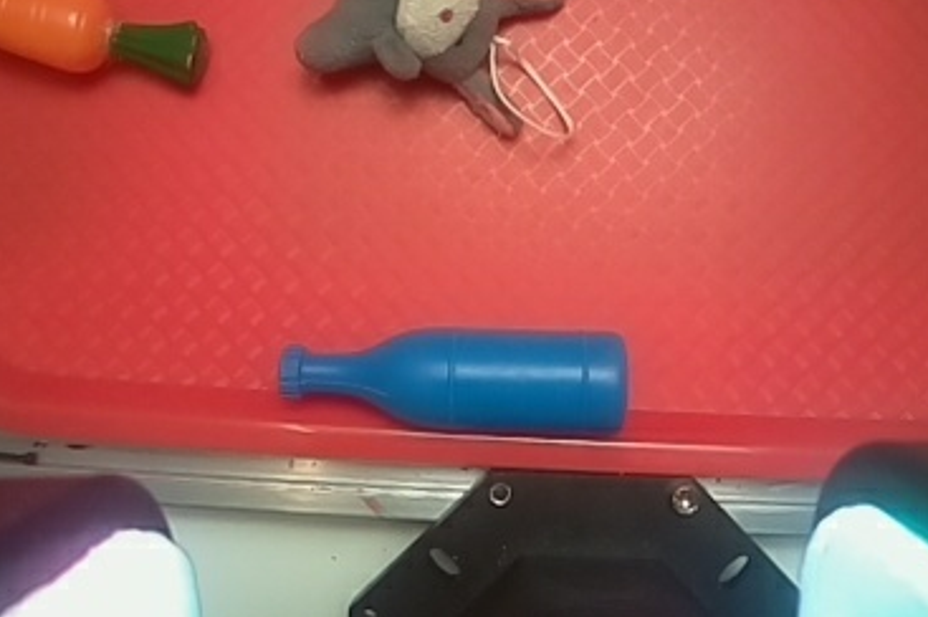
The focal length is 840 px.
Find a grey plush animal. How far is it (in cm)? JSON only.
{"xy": [426, 18], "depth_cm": 25.9}
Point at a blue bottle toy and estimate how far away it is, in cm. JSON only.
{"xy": [461, 375], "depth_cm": 25.8}
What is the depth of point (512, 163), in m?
0.292
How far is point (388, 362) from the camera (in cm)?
26.4
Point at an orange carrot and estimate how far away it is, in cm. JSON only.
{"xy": [24, 18], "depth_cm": 27.8}
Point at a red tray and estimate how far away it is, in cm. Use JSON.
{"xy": [795, 259], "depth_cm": 28.7}
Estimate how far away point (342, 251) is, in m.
0.291
